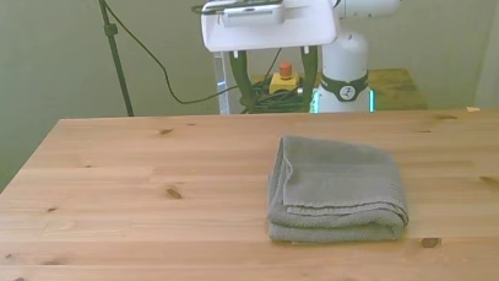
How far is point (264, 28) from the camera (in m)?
0.69
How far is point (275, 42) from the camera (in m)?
0.69
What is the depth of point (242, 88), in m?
0.75
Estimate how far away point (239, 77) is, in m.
0.74
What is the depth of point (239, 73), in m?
0.74
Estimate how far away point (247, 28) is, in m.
0.70
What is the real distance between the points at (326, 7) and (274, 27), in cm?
8.0
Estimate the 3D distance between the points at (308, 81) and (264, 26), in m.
0.10
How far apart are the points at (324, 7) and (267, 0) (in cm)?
7.8
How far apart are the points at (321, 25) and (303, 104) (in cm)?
12.3
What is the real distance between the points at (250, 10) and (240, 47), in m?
0.06
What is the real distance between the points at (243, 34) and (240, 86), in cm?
8.2
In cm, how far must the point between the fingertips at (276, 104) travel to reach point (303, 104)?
4.8
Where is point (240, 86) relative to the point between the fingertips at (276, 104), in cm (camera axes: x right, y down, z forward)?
-5.5, -2.8, -0.6
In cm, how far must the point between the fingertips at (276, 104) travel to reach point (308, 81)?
6.5
